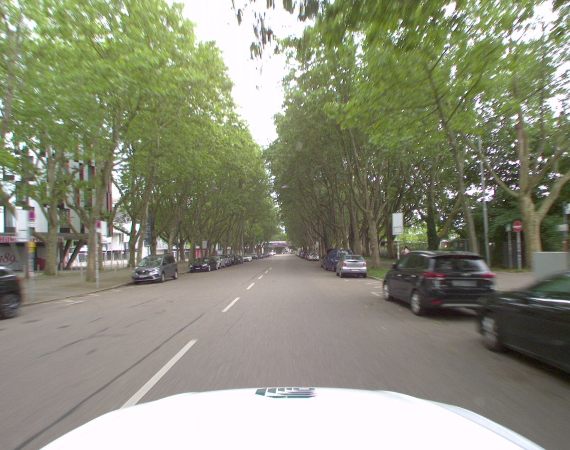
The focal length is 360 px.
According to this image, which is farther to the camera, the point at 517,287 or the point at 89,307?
the point at 89,307

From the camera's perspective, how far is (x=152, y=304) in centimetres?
1152

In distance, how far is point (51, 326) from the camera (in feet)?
26.9

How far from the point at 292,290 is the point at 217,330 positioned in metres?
8.10

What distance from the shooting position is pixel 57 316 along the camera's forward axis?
9646 mm

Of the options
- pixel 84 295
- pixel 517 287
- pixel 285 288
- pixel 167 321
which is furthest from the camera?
pixel 84 295

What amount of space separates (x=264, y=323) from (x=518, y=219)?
21.6m

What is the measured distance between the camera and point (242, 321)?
26.1 feet

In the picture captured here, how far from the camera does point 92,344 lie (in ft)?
20.3

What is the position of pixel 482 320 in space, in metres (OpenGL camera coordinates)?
(3.37, -1.62, -6.16)

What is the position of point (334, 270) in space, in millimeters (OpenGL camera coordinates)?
(4042, -3730, -29642)

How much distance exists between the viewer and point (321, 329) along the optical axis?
704 centimetres

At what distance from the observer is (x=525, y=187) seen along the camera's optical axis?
2103 centimetres

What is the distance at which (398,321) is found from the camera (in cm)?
796

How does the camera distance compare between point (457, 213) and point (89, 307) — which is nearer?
point (89, 307)

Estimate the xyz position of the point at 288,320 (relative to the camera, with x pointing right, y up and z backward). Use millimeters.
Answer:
(54, -2134, -8101)

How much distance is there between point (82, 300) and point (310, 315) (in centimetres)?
984

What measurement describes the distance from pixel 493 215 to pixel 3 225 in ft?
165

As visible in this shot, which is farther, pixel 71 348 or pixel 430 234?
pixel 430 234

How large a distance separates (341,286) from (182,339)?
1096 cm

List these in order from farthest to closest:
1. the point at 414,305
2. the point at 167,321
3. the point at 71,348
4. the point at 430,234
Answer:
the point at 430,234
the point at 414,305
the point at 167,321
the point at 71,348

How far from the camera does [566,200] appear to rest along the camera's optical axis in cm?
2196

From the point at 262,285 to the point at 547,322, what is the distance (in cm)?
1325
